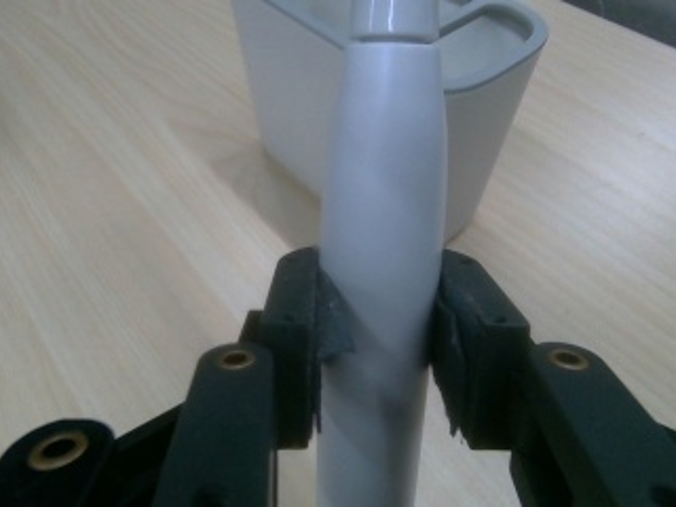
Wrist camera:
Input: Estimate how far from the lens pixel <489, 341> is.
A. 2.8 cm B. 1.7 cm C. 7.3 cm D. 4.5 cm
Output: C
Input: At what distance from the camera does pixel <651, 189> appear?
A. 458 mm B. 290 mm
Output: B
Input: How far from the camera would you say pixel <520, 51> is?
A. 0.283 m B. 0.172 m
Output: B
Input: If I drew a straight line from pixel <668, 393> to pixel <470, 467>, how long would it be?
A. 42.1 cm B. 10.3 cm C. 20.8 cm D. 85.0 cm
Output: B
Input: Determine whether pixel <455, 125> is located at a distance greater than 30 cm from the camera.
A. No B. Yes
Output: A
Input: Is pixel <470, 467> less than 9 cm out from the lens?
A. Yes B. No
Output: B
